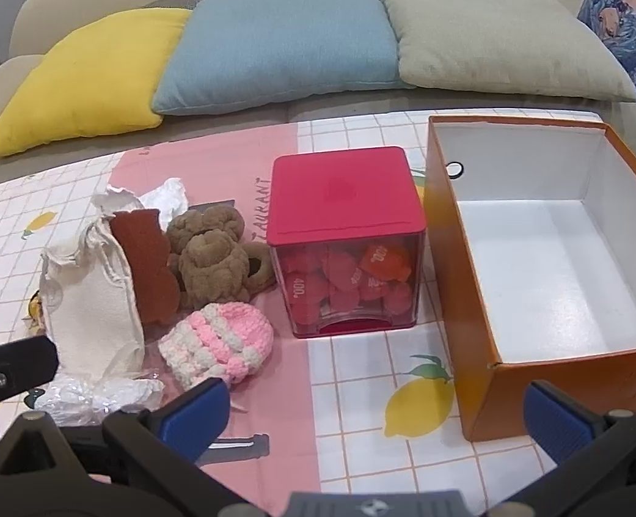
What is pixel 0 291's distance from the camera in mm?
506

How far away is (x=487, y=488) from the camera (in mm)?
290

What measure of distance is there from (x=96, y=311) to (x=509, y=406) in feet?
1.169

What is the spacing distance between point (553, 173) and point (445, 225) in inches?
8.14

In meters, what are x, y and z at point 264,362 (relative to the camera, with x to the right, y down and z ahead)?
(-0.048, 0.091, 0.395)

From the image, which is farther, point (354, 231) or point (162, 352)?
point (162, 352)

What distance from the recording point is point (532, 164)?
468 millimetres

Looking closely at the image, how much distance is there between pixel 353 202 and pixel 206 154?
0.372m

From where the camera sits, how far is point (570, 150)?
450 mm

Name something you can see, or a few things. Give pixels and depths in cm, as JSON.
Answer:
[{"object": "orange box", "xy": [616, 382], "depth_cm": 25.7}]

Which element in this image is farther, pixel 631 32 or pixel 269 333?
pixel 631 32

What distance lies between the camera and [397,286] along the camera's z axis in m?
0.373

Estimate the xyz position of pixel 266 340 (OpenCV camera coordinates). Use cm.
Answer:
(-4.4, 6.8, 38.3)

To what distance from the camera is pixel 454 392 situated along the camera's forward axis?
35.3cm

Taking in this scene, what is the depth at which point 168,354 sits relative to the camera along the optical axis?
37.3 centimetres

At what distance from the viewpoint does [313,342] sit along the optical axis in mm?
406

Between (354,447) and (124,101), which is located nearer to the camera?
(354,447)

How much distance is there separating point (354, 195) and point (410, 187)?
0.046 meters
